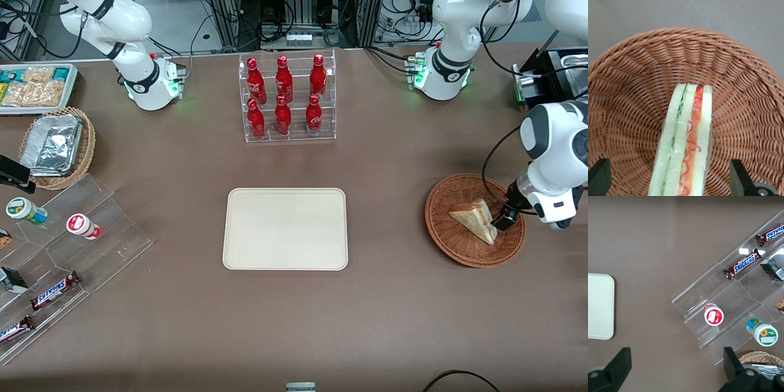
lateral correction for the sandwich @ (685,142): 0.4 inches right.
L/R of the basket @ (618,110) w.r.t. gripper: Left.
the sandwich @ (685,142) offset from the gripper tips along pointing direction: 1.7 inches.
